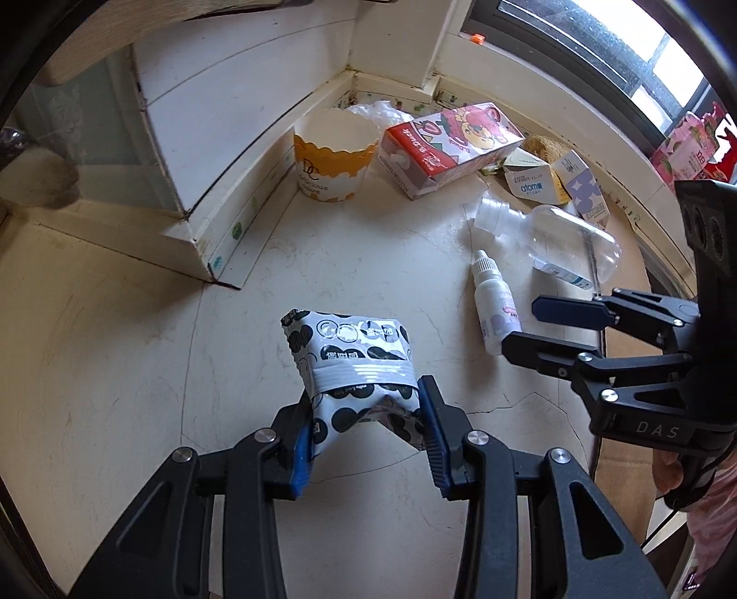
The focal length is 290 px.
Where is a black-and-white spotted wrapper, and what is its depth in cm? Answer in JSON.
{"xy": [354, 362], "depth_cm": 9.4}
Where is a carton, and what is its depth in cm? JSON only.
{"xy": [426, 152], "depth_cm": 17.3}
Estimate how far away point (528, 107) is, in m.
0.279
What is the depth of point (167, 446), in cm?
11.1
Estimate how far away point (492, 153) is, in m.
0.193
